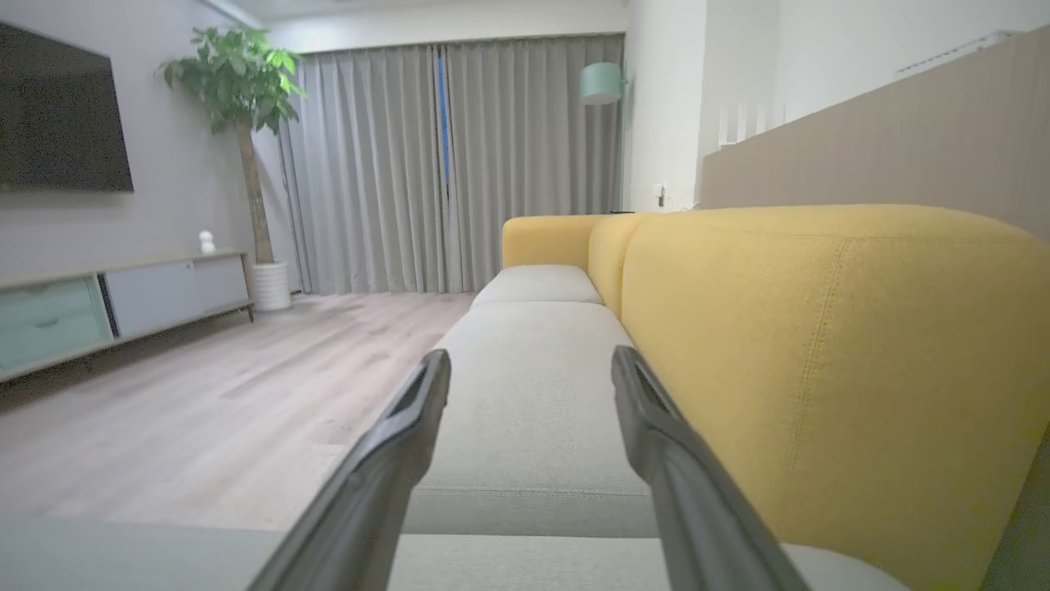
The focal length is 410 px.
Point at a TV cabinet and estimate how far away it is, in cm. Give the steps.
Position in the image: (107, 304)
Edges: (111, 268), (128, 341)
Span in pixels = sqrt((128 - 111)^2 + (341 - 268)^2) = 75 px
Real span: about 34.6 cm
Depth = focal length * real span / span in pixels = 410 * 34.6 / 75 = 189.1 cm
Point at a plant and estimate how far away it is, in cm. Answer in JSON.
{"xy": [238, 91], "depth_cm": 256.5}
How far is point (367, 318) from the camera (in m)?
2.807
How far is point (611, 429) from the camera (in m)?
0.612
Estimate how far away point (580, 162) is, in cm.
333.6
